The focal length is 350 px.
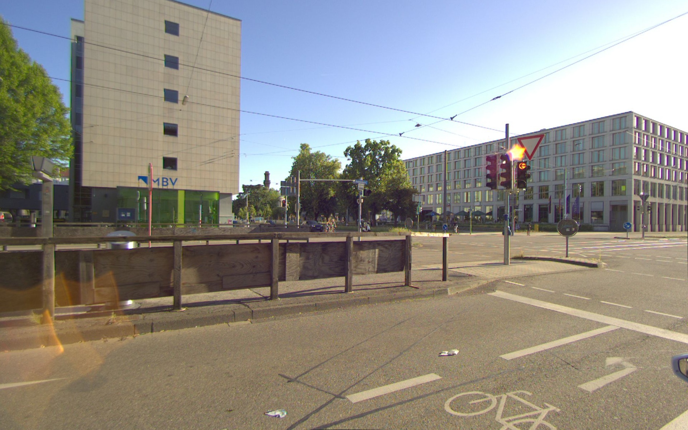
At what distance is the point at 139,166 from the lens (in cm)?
3446

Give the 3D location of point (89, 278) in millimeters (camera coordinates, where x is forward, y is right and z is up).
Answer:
(4593, -3347, -764)

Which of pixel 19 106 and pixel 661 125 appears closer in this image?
pixel 19 106

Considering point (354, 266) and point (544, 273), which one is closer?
point (354, 266)

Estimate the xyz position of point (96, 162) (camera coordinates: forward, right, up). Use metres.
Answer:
(32.68, -23.17, 4.92)

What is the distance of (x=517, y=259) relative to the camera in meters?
12.0

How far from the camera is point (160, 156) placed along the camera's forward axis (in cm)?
3537

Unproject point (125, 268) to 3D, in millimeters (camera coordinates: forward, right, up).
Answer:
(4747, -2975, -653)

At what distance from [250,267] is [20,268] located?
2.76m

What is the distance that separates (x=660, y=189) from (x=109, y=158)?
101882 millimetres

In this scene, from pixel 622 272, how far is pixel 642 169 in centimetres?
8409

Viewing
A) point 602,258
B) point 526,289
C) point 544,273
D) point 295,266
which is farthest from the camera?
point 602,258

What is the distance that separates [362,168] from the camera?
66.3 meters

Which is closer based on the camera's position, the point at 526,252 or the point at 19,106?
the point at 526,252

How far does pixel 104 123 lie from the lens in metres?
33.0

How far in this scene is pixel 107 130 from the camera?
33.1 m

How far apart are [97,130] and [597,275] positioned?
38923 millimetres

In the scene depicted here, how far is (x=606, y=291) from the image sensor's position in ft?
24.1

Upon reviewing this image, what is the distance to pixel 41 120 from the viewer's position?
91.2 ft

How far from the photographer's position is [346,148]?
219ft

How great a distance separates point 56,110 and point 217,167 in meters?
13.9

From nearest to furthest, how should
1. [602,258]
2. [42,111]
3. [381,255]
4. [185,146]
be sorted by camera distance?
[381,255], [602,258], [42,111], [185,146]

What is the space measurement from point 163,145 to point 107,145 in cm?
471
